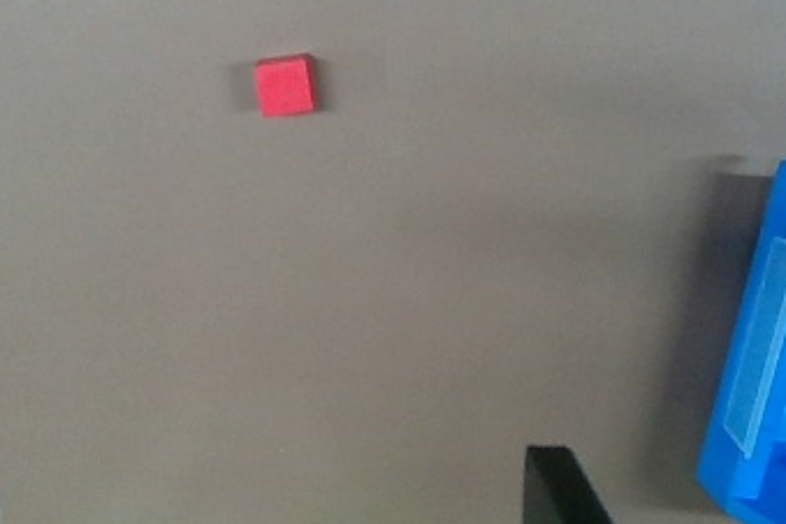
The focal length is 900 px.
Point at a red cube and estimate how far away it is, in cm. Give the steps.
Position in the image: (281, 79)
Edges: (282, 56), (288, 114)
Apparent size = sqrt((288 - 282)^2 + (114 - 56)^2) = 58 px
True size ≈ 3.9 cm
Distance = focal length * true size / apparent size = 900 * 3.9 / 58 = 60.5 cm
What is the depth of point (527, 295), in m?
0.656
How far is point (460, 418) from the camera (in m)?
0.681
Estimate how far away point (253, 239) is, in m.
0.659
